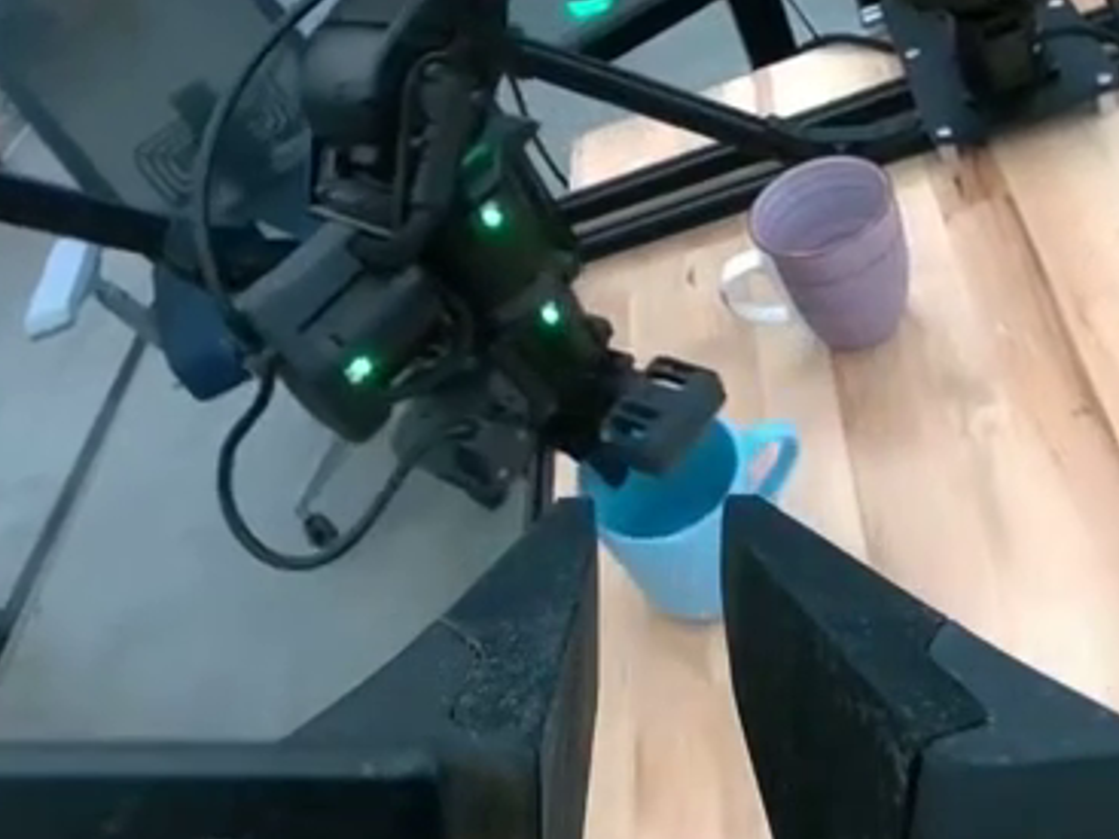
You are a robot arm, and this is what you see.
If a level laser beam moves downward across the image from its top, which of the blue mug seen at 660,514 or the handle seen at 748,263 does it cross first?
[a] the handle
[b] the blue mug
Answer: [a]
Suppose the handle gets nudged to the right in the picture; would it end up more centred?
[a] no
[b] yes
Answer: [a]
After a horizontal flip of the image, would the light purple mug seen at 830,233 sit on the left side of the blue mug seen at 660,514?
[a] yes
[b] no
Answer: [a]
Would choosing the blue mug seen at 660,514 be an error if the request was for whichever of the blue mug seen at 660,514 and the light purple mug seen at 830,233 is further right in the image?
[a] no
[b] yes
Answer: [b]
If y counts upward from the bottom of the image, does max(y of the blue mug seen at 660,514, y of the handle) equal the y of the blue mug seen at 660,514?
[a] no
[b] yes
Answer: [a]
